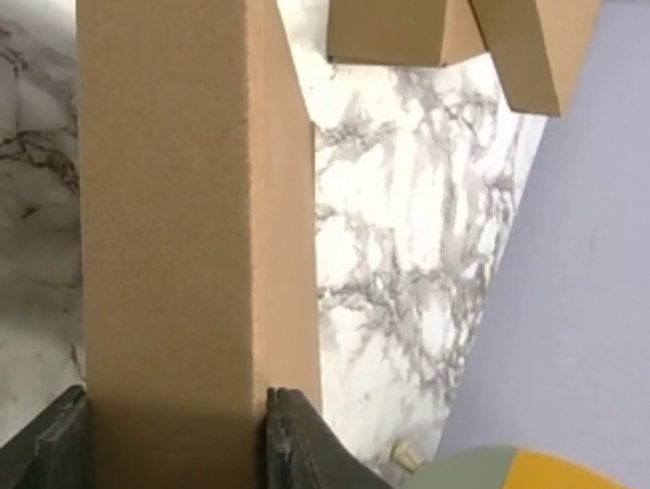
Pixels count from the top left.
### Depth order question: does the surface at <575, 416> come after the surface at <2, 454> going away from the camera?
Yes

### Quick one: the surface at <493, 192> or the surface at <124, 2>, which is farther out from the camera?
The surface at <493, 192>

### distance camera the surface at <525, 220>
Measure in centimeters.
87.1 cm

### Range to the surface at <134, 384>? Measure in centimeters.
12.7 cm

### Tell me if the surface at <355, 152> is beyond 20 cm from the camera.
Yes

### Quick check: how far is the surface at <124, 2> from the surface at <575, 416>? Measure in centimeters.
76.2 cm

### Length of the straight line joining the surface at <525, 220> and the surface at <134, 384>? Measure in centimeters.
78.3 cm

### Estimate the real-world distance between the surface at <2, 454> and the surface at <493, 192>. Measure in centimeters.
67.8 cm

